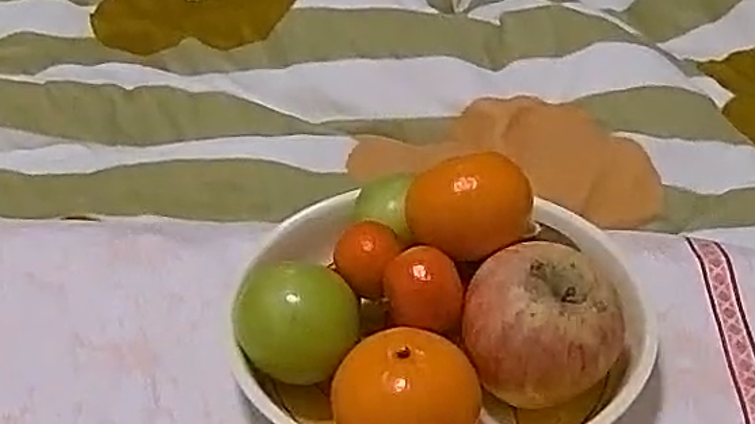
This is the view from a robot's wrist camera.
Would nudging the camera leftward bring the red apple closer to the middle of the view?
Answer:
No.
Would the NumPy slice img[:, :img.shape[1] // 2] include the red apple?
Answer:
No.
